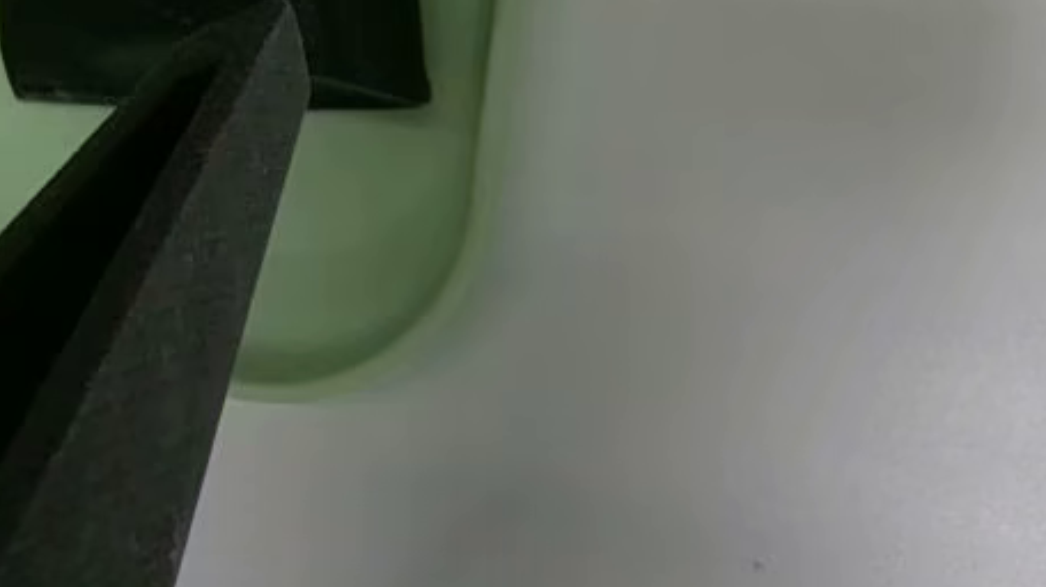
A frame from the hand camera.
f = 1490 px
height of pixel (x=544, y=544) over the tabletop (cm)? It's 0.0 centimetres up.
